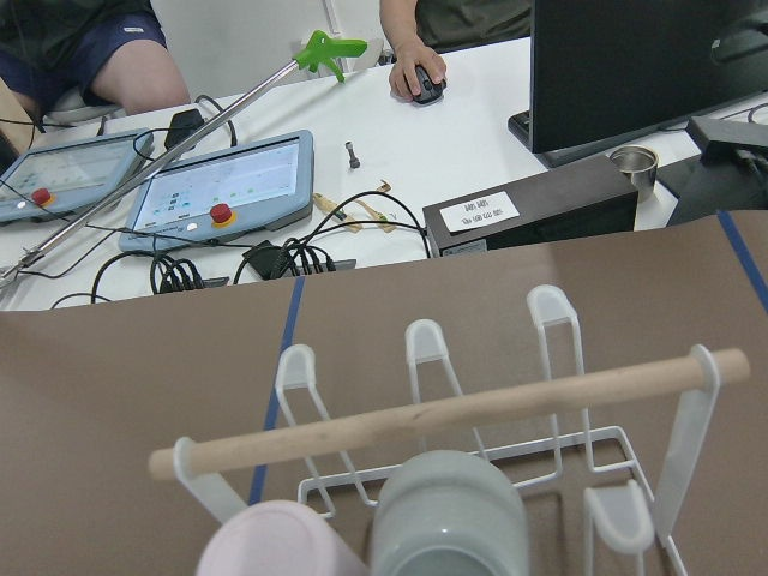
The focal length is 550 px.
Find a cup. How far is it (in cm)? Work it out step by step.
Location: (636, 161)
Edge pixels: (626, 147), (653, 186)
Size in pixels = sqrt((653 - 626)^2 + (186 - 147)^2) = 47 px
True size: about 6.1 cm
Distance = focal length * true size / size in pixels = 550 * 6.1 / 47 = 71.4 cm
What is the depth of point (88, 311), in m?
0.60
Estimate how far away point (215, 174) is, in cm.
89.8
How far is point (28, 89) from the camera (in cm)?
139.7
